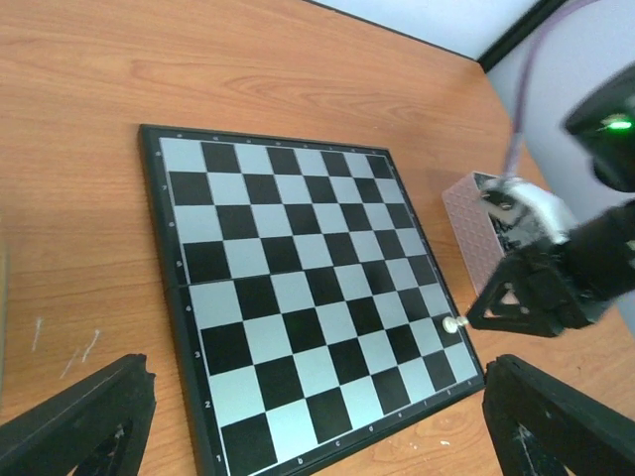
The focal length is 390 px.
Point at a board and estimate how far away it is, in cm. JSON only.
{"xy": [289, 288], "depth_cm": 31.1}
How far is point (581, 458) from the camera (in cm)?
6.5
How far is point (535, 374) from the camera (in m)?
0.08
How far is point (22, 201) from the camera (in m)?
0.26
